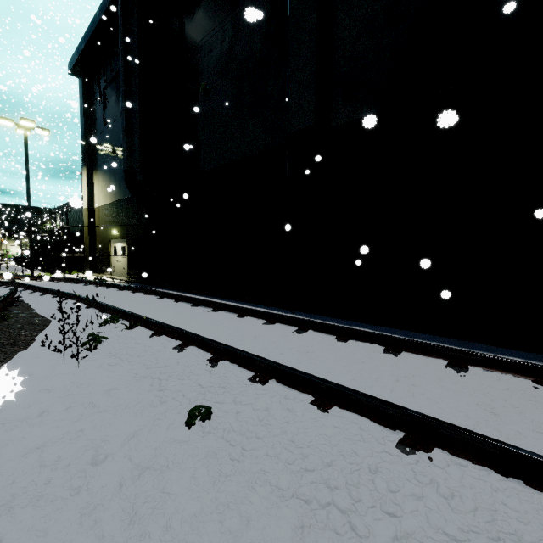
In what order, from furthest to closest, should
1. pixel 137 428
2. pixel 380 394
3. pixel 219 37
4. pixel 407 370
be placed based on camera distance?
pixel 219 37, pixel 407 370, pixel 380 394, pixel 137 428

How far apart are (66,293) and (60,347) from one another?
4.69m

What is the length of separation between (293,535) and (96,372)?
10.9 ft

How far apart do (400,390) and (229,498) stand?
2.13 metres

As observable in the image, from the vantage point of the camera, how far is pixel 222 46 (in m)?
10.2

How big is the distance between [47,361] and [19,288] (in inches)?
346

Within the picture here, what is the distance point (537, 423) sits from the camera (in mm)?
2430

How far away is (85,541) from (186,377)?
1908 millimetres

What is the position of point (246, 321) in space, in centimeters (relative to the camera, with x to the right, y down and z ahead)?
(-56, 112, 603)

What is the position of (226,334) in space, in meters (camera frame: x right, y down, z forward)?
(-0.83, 1.17, 5.03)

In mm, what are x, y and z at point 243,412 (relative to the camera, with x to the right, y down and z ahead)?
(-267, 1370, 2633)

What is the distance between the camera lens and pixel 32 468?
79.7 inches

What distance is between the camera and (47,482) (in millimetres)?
1901

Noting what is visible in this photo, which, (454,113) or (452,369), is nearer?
(454,113)

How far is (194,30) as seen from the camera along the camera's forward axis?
1150 cm

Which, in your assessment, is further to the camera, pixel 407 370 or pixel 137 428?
pixel 407 370

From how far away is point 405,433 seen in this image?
7.34 feet

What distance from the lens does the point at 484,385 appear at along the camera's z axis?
3.14 metres

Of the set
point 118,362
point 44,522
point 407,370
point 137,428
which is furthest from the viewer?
point 118,362

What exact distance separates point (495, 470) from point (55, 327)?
292 inches

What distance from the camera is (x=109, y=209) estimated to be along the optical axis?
18578mm

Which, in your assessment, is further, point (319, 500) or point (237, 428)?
point (237, 428)

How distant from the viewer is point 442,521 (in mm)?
1558
